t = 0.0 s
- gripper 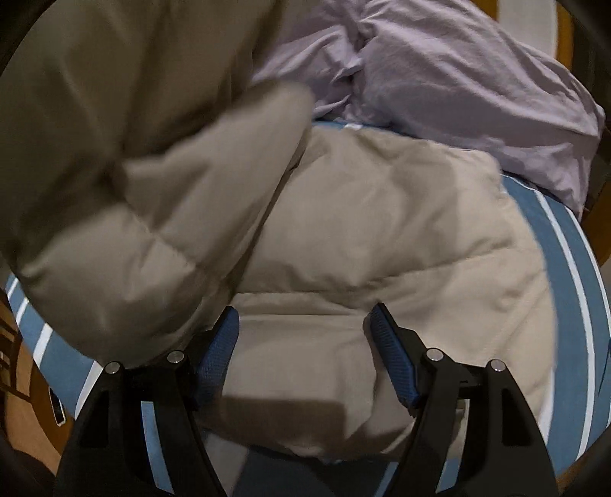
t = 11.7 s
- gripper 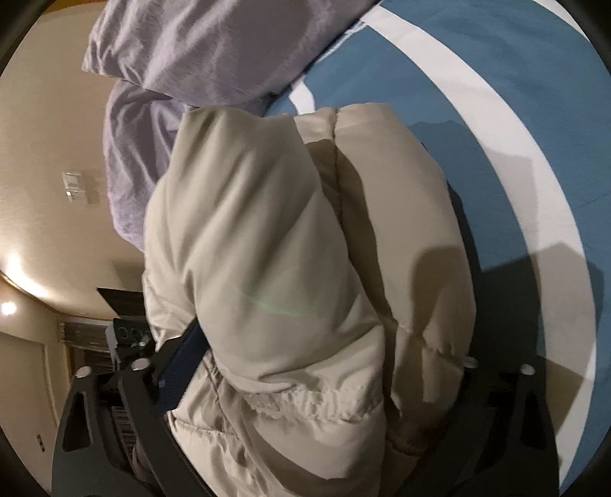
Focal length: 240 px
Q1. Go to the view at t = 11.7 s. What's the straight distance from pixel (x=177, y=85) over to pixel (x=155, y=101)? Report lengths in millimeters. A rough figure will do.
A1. About 126 millimeters

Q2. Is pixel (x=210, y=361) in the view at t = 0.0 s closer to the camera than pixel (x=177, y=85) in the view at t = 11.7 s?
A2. Yes

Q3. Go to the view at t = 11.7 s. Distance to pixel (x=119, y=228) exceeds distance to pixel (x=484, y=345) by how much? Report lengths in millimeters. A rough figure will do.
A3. About 479 millimeters

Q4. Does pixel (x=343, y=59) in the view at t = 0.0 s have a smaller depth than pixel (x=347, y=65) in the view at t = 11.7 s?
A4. No

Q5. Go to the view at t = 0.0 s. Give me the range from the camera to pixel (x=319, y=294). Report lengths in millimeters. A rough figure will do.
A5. About 126 millimeters

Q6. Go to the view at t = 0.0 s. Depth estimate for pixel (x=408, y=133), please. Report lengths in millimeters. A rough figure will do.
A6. About 352 millimeters

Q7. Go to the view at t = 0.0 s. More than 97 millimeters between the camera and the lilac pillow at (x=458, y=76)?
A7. Yes

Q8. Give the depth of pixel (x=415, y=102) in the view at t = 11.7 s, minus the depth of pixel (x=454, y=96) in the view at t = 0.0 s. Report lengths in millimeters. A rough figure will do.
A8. -133 millimeters

